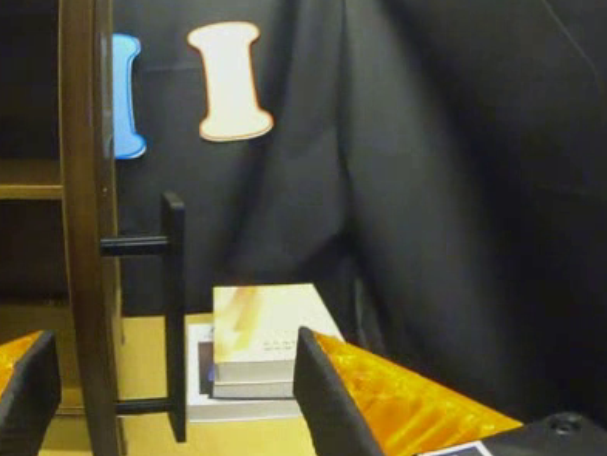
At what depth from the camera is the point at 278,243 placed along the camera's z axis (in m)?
1.235

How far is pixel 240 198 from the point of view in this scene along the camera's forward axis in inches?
46.56

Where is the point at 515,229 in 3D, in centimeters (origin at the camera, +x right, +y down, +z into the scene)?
(34.6, 1.8, 76.2)

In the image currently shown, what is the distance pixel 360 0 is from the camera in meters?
1.059

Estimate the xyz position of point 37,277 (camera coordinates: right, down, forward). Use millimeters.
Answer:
(-430, 110, 739)

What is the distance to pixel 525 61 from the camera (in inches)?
25.38

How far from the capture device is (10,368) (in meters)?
0.114

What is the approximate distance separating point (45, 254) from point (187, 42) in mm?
666

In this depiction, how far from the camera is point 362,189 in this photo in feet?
3.592

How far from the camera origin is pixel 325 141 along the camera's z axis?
1.200 m

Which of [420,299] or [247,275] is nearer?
[420,299]

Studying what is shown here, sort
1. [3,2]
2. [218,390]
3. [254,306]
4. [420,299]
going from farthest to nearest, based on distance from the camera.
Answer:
[420,299], [254,306], [218,390], [3,2]

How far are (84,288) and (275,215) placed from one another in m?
1.067

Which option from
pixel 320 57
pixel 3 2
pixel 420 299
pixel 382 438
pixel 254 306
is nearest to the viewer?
pixel 382 438

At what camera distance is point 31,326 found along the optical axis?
0.644 meters

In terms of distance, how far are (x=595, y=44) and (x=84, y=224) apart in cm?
63.3

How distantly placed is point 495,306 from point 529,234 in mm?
168

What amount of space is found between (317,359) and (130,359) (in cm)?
72.9

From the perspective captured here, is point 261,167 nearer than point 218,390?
No

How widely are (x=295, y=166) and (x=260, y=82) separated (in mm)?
246

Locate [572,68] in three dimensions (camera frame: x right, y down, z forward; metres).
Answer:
(0.374, -0.209, 0.568)

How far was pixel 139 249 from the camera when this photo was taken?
19.1 centimetres

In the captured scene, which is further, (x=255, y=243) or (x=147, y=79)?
(x=255, y=243)
